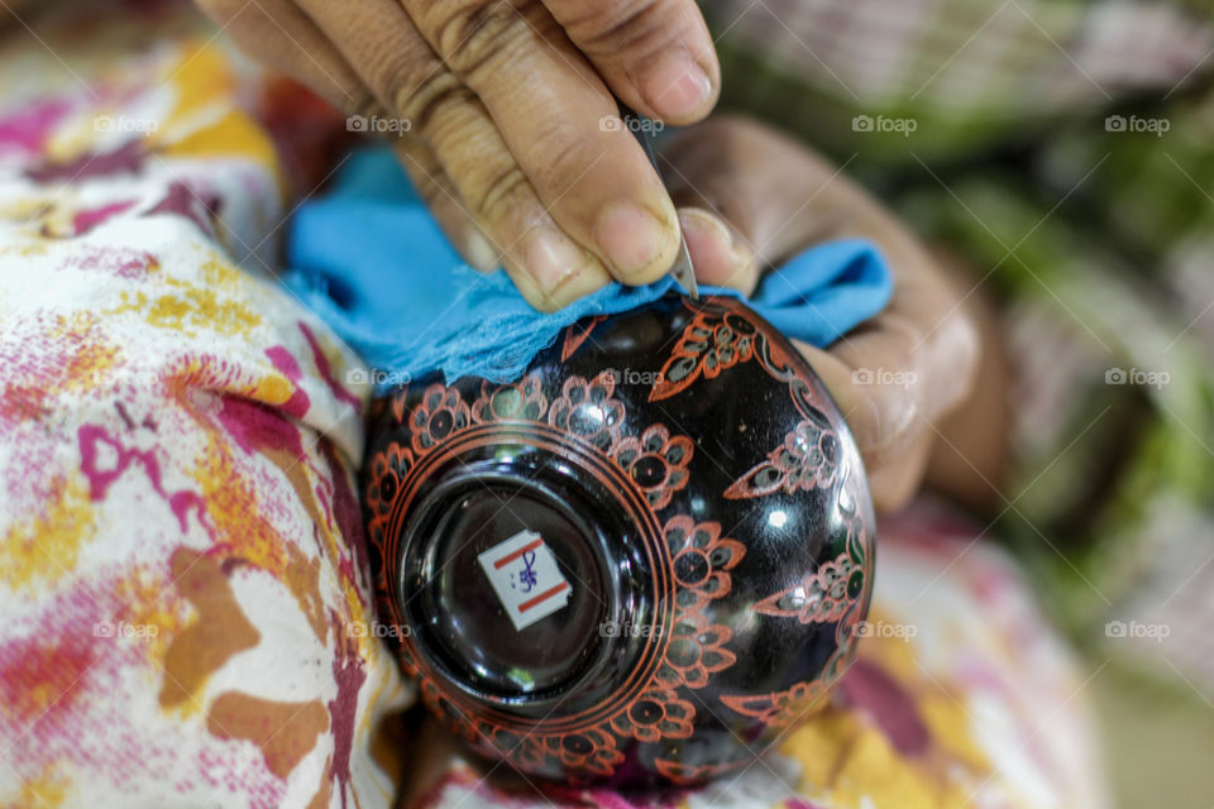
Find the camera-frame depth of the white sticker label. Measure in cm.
26.0
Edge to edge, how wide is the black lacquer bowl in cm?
9.8
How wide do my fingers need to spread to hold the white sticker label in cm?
1.3
